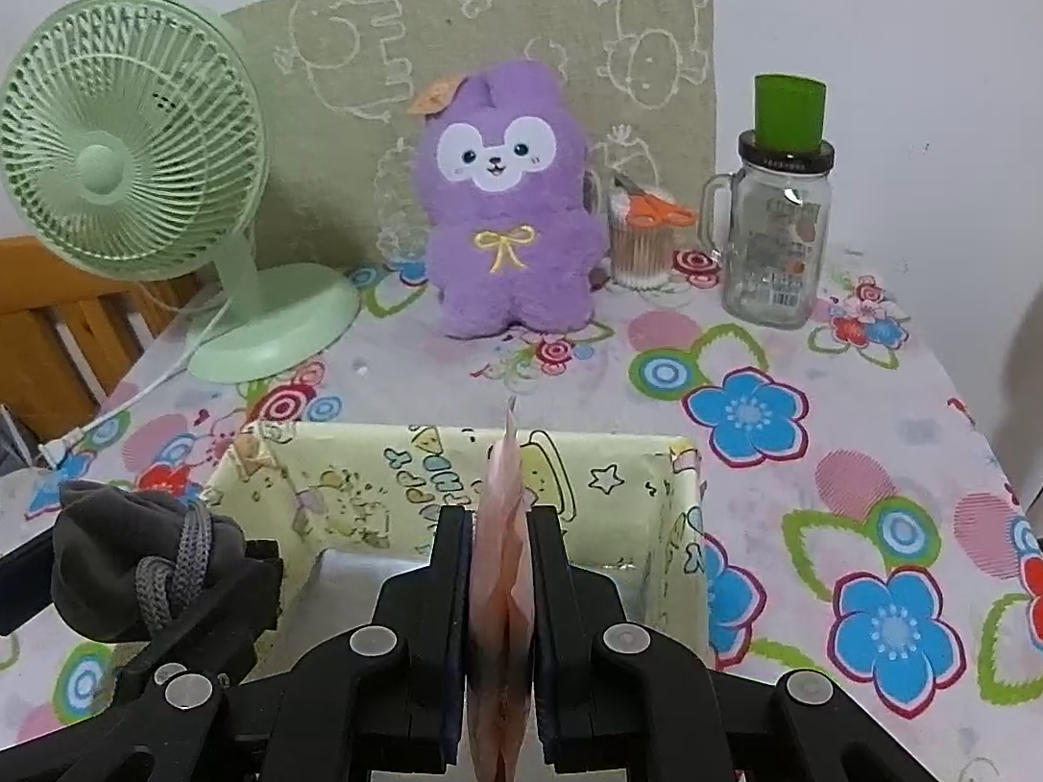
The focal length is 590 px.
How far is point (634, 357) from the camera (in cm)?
42.1
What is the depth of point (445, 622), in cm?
8.0
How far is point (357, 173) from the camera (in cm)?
53.7
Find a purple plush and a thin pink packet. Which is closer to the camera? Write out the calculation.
Purple plush: pixel (517, 244), depth ≈ 42.4 cm
Thin pink packet: pixel (500, 596), depth ≈ 9.0 cm
Compare the depths: 9.0 < 42.4
Answer: thin pink packet
